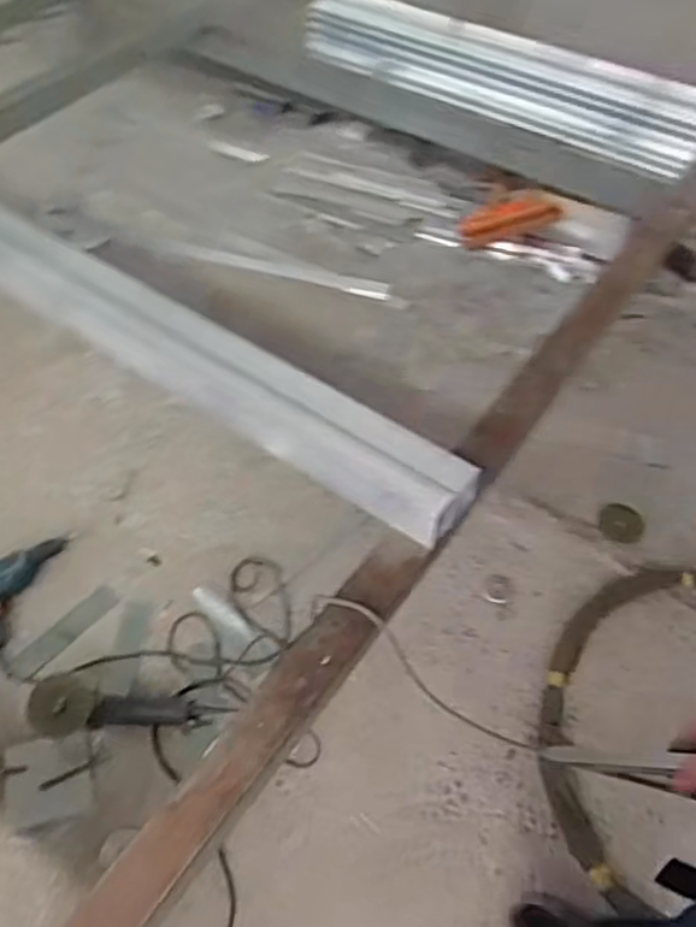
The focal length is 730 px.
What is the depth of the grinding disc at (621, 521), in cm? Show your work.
Opposite edges: (597, 523), (645, 523)
Physical size ≈ 11.3 cm
Apparent size = 645 − 597 = 48 px
Distance from the camera = focal length × physical size / apparent size = 730 × 11.3 / 48 = 171.9 cm
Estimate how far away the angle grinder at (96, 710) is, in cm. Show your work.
Opposite edges: (27, 719), (194, 703)
Physical size ≈ 31.8 cm
Apparent size = √((194 − 27)² + (719 − 703)²) = 168 px
Distance from the camera = focal length × physical size / apparent size = 730 × 31.8 / 168 = 138.2 cm
